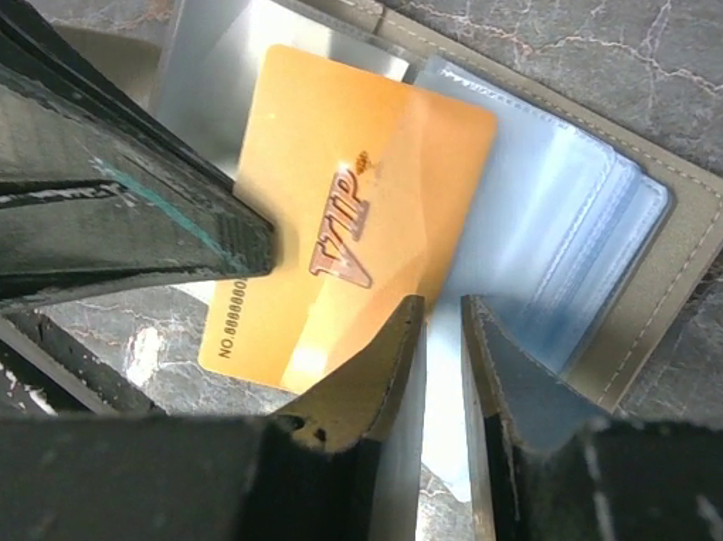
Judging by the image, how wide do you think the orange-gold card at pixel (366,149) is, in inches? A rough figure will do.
My estimate is 2 in.
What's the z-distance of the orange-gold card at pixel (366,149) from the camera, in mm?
Roughly 143 mm.
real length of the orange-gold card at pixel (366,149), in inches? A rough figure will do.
around 3 in
